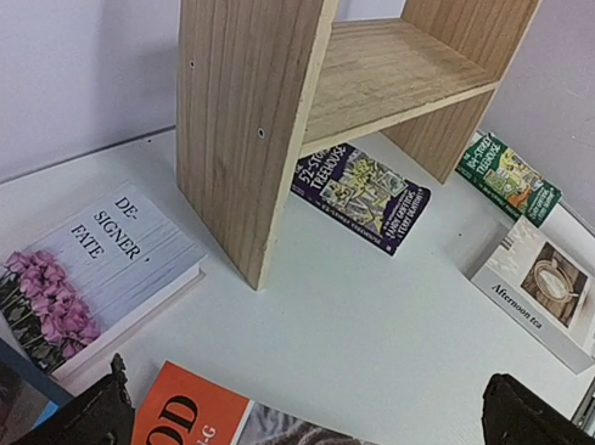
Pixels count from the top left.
Operator: Which way to the orange book at column 202, row 435 from the tool tip, left or right?
Robot: left
Operator: So is the flower-cover book at column 72, row 289 left of the fingers, or right of them?
Robot: left
Operator: Based on the wrist camera image, which vertical direction must the end effector shift to point directly at the orange book at column 202, row 435?
Robot: down
Operator: camera to the orange book at column 202, row 435 distance pls
In millimeters, please. Roughly is fine.
Robot: approx. 307 mm
Operator: Along the gripper's axis, how far is the flower-cover book at column 72, row 289 ahead of the jaws? In millimeters, please. Roughly is fine.
Robot: approx. 227 mm
